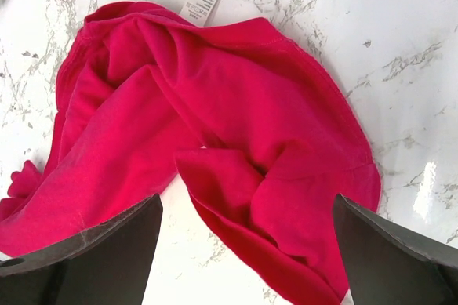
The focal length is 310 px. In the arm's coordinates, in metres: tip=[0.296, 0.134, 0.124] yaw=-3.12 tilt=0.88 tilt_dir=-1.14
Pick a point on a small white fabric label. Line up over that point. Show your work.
Small white fabric label: at (202, 0)
Where the gripper would land: (289, 184)
Offset right in the image ~ -0.095 m
Offset up in the image ~ 0.156 m
Image right, in the arm's axes = (cos(yaw), sin(yaw)) = (cos(-3.12), sin(-3.12)) = (-1.000, -0.022)
Image up, in the arm's axes = (-sin(yaw), cos(yaw)) = (0.022, -1.000)
Move = offset right * image right + offset up * image up = -0.095 * (-1.000, -0.022) + 0.156 * (0.022, -1.000) = (0.098, -0.154) m
Goal = tip + move = (0.296, 0.134) + (0.098, -0.154) = (0.394, -0.020) m
Distance to move = sqrt(0.098**2 + (-0.154)**2) = 0.183 m
Lined up before moving (within 0.02 m)? 0.183 >= 0.02, so no
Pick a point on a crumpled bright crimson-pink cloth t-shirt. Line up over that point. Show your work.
Crumpled bright crimson-pink cloth t-shirt: at (235, 145)
Where the gripper would land: (289, 184)
Offset right in the image ~ -0.046 m
Offset up in the image ~ 0.026 m
Image right, in the arm's axes = (cos(yaw), sin(yaw)) = (cos(-3.12), sin(-3.12)) = (-1.000, -0.022)
Image up, in the arm's axes = (-sin(yaw), cos(yaw)) = (0.022, -1.000)
Move = offset right * image right + offset up * image up = -0.046 * (-1.000, -0.022) + 0.026 * (0.022, -1.000) = (0.047, -0.025) m
Goal = tip + move = (0.296, 0.134) + (0.047, -0.025) = (0.343, 0.109) m
Distance to move = sqrt(0.047**2 + (-0.025)**2) = 0.053 m
Lined up before moving (within 0.02 m)? 0.053 >= 0.02, so no
